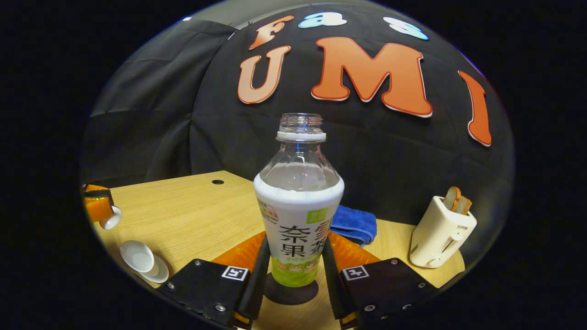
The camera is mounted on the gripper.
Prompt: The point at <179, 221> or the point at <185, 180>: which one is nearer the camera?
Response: It looks like the point at <179, 221> is nearer.

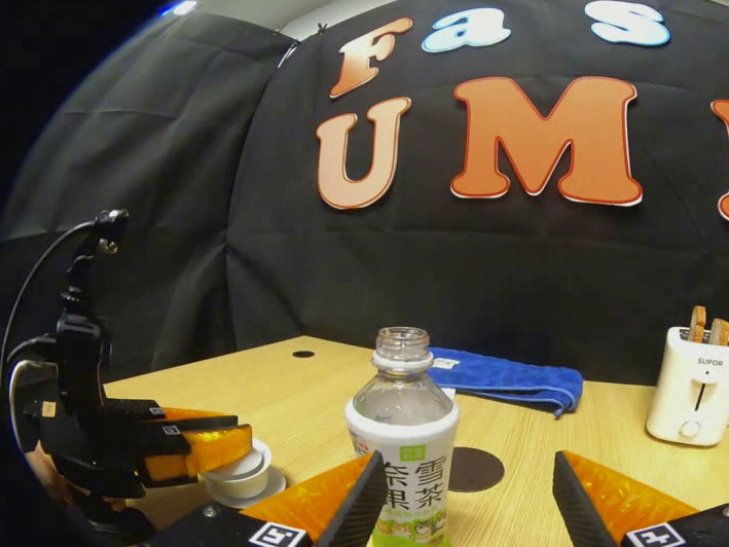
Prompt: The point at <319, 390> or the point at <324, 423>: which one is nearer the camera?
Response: It looks like the point at <324, 423> is nearer.

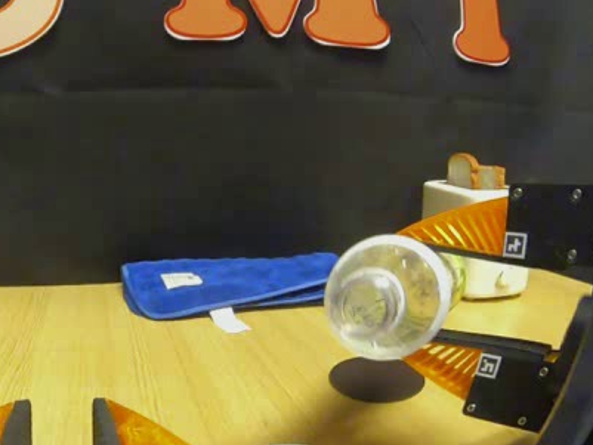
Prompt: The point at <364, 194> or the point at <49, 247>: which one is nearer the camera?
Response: It looks like the point at <49, 247> is nearer.

